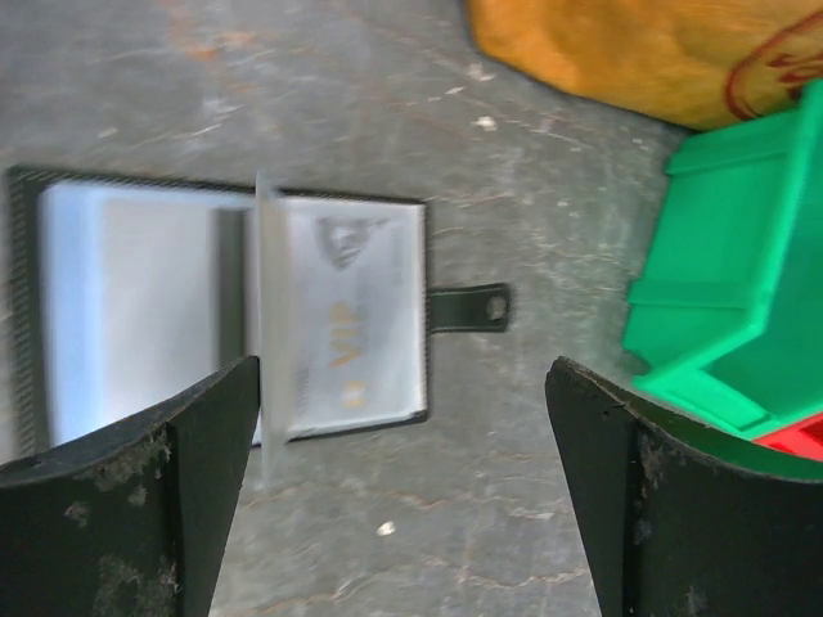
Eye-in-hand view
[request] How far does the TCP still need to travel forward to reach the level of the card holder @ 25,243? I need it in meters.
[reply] approx. 0.041 m
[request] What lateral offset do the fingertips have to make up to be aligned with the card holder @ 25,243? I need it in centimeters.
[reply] left 12.3 cm
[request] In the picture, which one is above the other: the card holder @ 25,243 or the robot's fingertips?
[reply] the card holder @ 25,243
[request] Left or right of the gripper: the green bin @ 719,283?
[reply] right
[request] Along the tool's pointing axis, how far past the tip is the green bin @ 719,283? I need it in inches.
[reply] approx. 3.7 in
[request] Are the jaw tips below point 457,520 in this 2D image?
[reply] no
